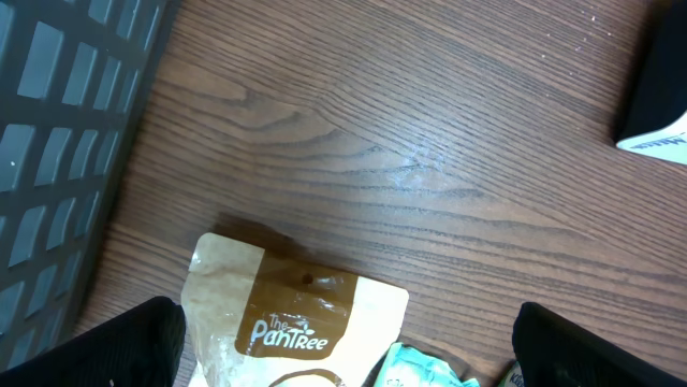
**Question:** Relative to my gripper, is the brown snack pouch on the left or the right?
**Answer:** Left.

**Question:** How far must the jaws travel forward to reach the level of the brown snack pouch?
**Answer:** 9.7cm.

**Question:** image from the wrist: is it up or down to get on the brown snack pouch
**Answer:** Down.

